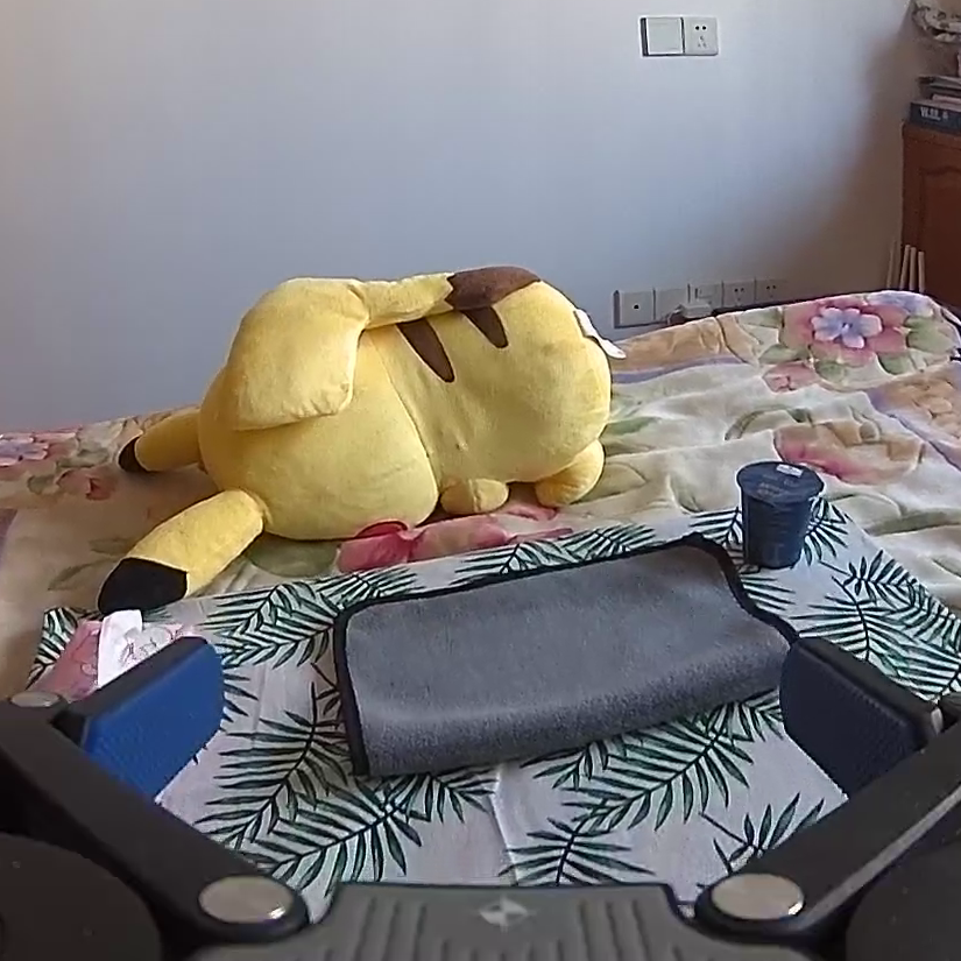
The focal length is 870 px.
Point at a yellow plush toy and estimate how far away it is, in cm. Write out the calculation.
Pixel: (408, 419)
Edge pixels: (313, 279), (372, 527)
Size in the image = √((372 − 313)² + (527 − 279)²) = 255 px
Physical size ≈ 22.6 cm
Depth = focal length × physical size / size in the image = 870 × 22.6 / 255 = 77.1 cm
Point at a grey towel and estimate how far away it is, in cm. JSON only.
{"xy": [559, 658], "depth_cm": 55.9}
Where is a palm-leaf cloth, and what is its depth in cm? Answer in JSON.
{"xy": [594, 804], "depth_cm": 45.5}
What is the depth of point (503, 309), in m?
0.79
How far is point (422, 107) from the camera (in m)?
1.61
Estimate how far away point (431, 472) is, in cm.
77.9
